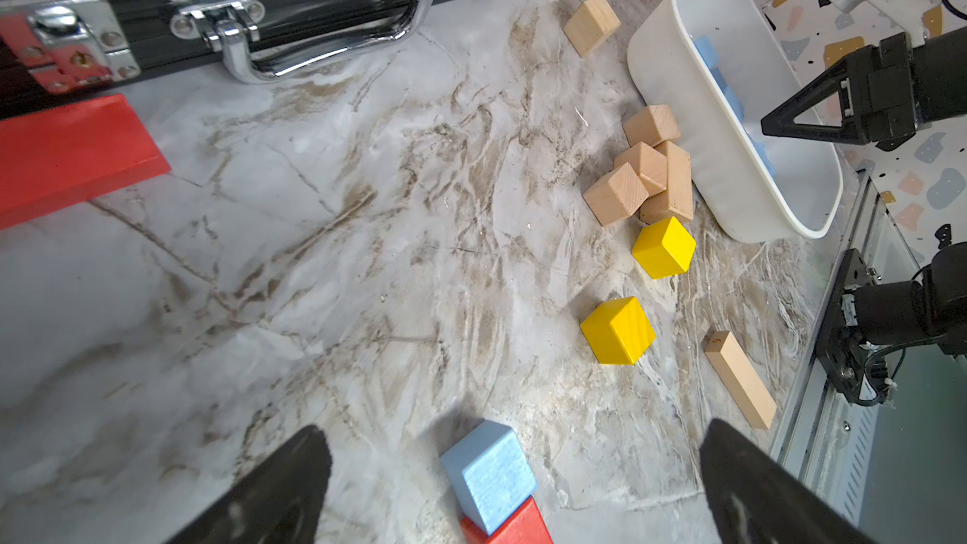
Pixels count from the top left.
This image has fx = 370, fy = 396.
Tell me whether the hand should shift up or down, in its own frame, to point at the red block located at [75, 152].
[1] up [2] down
1
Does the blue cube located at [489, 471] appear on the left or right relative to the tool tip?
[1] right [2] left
2
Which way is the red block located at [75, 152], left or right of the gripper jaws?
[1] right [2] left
2
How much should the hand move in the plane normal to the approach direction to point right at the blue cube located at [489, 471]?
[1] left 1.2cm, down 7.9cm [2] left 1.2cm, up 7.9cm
1
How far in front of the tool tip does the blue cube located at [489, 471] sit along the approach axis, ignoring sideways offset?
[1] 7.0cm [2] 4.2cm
2
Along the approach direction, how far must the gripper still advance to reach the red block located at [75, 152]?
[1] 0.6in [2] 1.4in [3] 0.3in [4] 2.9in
4
